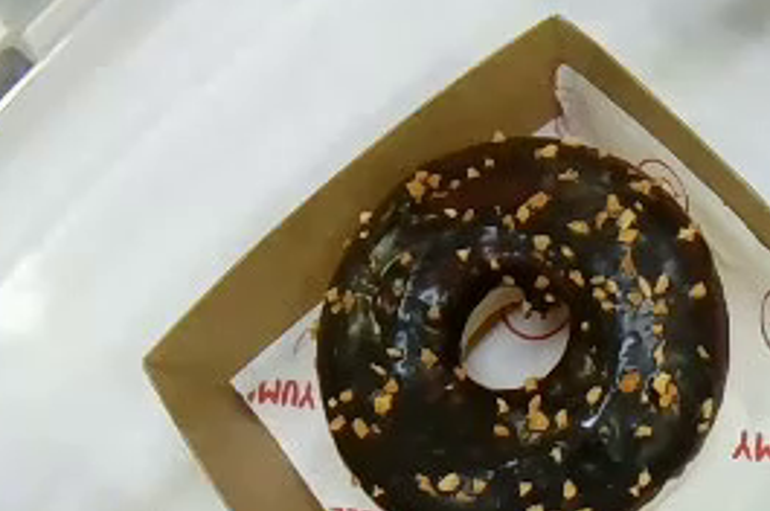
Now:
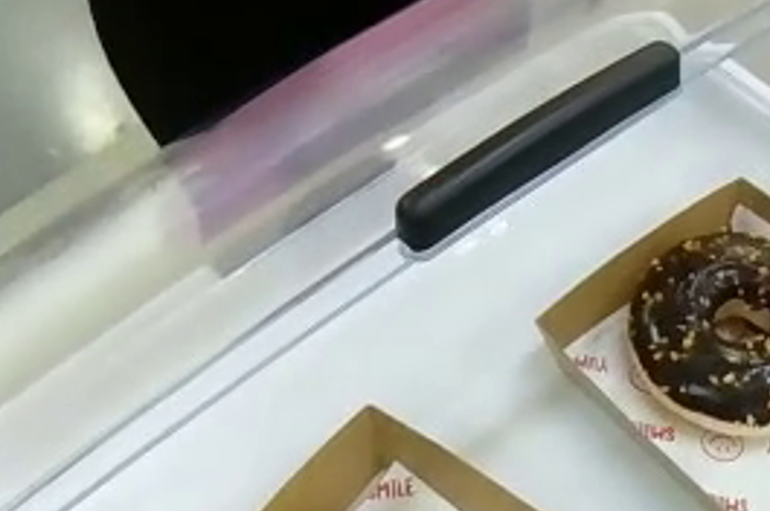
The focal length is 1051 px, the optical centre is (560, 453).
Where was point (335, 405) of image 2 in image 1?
out of view
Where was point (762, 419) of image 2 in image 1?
out of view
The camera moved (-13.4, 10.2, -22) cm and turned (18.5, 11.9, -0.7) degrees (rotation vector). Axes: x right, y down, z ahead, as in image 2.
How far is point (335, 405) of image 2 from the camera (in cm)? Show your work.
Same point in image 1: out of view, so can't triangulate
Depth ~ 43.9 cm
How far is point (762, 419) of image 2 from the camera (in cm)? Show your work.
Same point in image 1: out of view, so can't triangulate
Depth ~ 41.6 cm
